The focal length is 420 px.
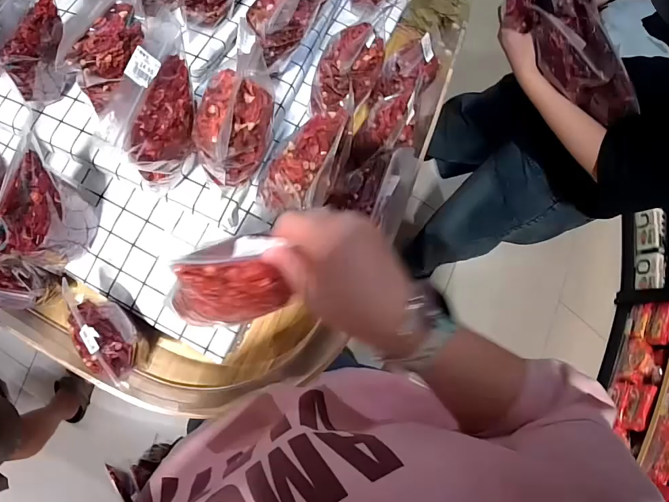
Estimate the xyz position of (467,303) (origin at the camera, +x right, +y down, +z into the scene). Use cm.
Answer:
(57.2, 21.1, 170.0)

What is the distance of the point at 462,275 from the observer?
5.403ft

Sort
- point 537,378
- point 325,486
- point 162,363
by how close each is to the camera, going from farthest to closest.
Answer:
1. point 162,363
2. point 537,378
3. point 325,486

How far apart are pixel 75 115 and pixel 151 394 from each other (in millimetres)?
445

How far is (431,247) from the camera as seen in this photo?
1.291 metres

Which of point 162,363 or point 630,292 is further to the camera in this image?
point 630,292

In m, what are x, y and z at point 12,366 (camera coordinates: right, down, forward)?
(-1.051, 0.380, 1.043)

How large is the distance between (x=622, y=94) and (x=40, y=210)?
755 mm

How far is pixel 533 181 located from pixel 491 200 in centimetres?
14.2

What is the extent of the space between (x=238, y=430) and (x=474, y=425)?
21.6 cm

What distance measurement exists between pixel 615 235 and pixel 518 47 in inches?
72.30

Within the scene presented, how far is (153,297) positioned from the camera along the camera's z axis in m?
0.526

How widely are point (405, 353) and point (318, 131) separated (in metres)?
0.274

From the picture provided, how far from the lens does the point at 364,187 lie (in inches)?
21.69

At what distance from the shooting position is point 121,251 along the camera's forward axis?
524 millimetres

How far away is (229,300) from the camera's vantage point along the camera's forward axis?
319mm

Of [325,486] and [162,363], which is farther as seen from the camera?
[162,363]

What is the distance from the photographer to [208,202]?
0.526 metres

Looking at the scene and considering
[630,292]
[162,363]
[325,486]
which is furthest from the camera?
[630,292]

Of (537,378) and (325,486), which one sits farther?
(537,378)

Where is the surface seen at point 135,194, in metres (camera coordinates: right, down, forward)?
(-0.277, -0.084, 0.538)

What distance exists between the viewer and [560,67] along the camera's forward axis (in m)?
0.488

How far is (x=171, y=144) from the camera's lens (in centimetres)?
39.3
